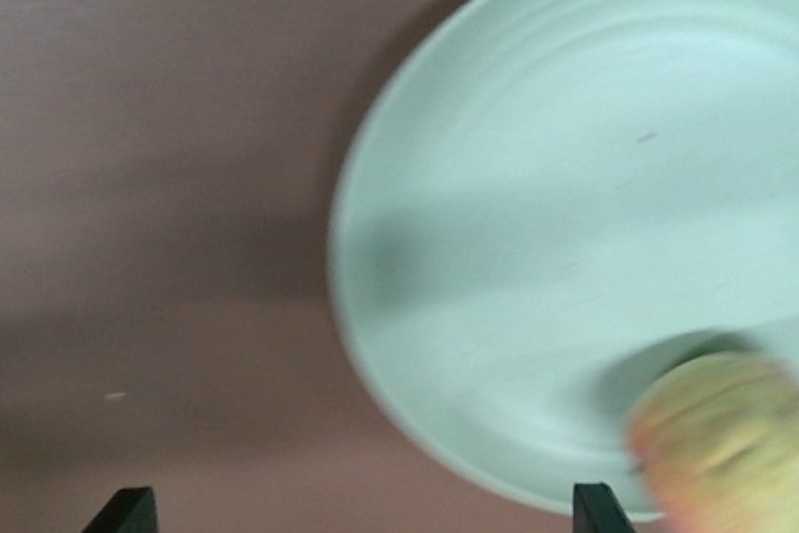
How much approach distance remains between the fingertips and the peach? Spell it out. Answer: Six centimetres
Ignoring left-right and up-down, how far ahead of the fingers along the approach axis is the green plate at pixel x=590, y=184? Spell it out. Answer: Nine centimetres
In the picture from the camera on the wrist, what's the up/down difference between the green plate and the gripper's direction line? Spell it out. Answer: Up seven centimetres
